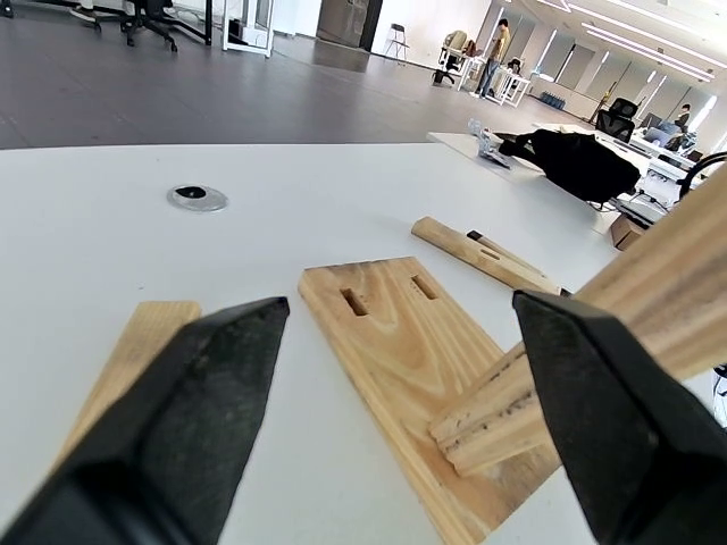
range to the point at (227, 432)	2.7 in.
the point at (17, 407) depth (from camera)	7.1 in.
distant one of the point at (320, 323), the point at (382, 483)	The point at (320, 323).
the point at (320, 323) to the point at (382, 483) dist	4.9 in.
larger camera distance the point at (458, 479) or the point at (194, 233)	The point at (194, 233).
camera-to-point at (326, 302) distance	11.0 in.
